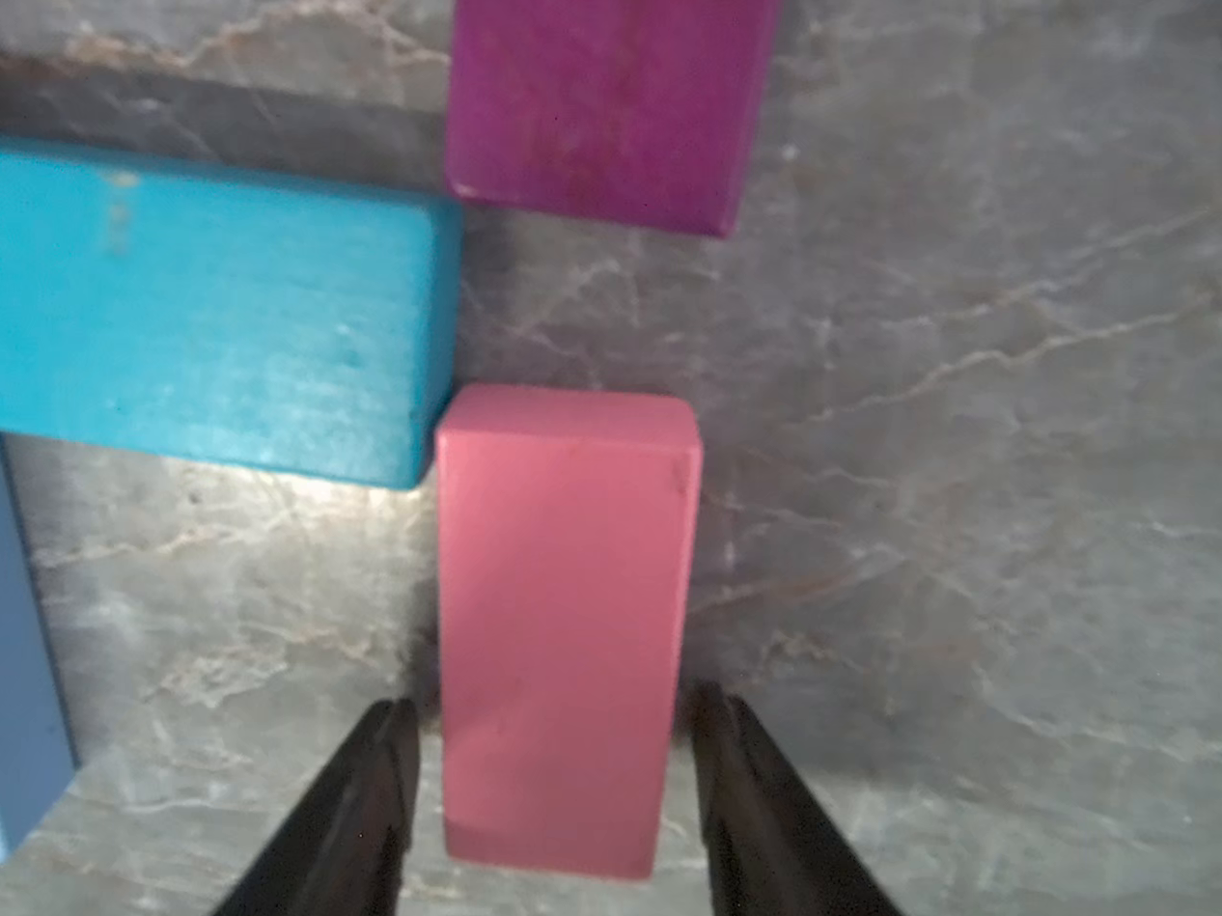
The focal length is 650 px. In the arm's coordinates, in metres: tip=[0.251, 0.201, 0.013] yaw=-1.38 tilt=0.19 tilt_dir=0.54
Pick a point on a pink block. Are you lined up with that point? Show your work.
Pink block: at (569, 472)
Going straight down, the gripper lands at: (552, 748)
Offset right in the picture ~ 0.003 m
Offset up in the picture ~ 0.045 m
Picture right, in the arm's axes = (cos(yaw), sin(yaw)) = (cos(-1.38), sin(-1.38)) = (0.190, -0.982)
Picture up, in the arm's axes = (-sin(yaw), cos(yaw)) = (0.982, 0.190)
Move = offset right * picture right + offset up * picture up = 0.003 * (0.190, -0.982) + 0.045 * (0.982, 0.190) = (0.045, 0.006) m
New position = tip + move = (0.251, 0.201) + (0.045, 0.006) = (0.296, 0.207) m
Distance to move = sqrt(0.045**2 + 0.006**2) = 0.045 m
Lined up (within 0.02 m)? 0.045 >= 0.02, so no
